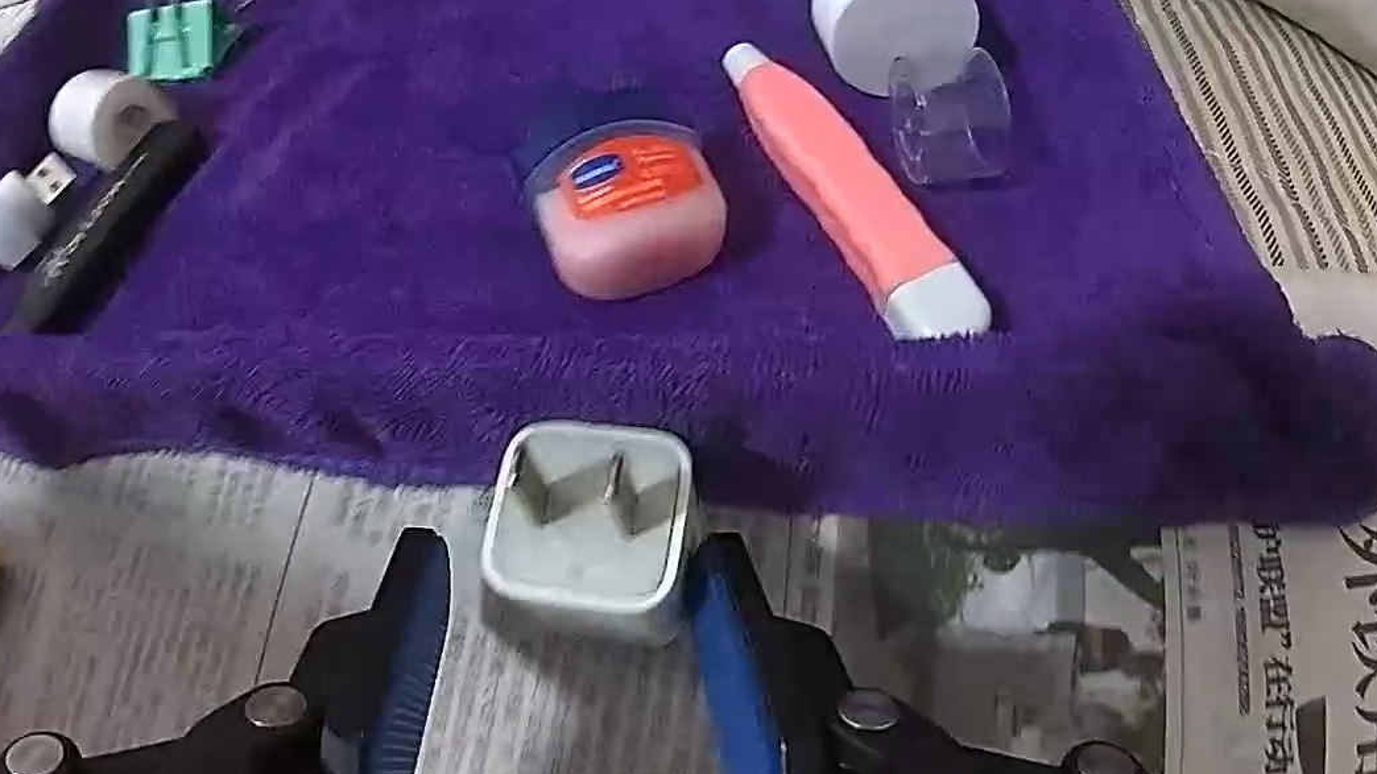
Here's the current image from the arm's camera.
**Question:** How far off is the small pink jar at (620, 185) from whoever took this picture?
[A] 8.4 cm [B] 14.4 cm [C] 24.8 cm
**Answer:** B

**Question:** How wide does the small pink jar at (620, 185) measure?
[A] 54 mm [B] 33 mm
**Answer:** B

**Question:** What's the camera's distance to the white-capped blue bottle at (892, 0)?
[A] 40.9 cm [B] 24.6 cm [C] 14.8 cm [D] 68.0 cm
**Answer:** C

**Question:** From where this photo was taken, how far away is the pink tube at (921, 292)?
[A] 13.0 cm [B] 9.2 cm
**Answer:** A

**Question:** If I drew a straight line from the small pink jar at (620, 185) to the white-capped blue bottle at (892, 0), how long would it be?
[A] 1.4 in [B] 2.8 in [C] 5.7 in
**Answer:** B

